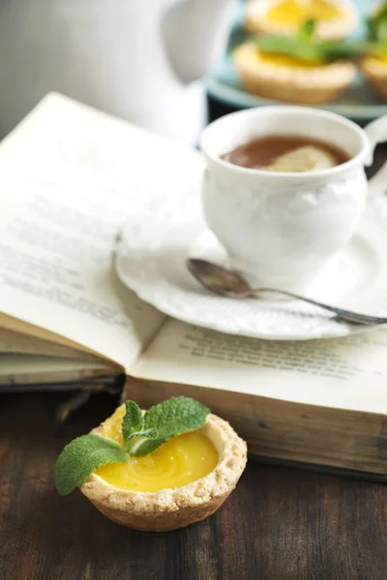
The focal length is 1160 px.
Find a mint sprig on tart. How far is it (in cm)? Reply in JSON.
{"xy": [133, 439], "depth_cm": 48.0}
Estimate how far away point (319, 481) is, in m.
0.50
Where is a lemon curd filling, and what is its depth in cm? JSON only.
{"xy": [160, 462], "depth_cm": 48.0}
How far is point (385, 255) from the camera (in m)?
0.60
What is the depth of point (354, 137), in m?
0.57
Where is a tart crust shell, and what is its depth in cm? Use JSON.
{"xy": [178, 498], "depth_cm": 45.3}
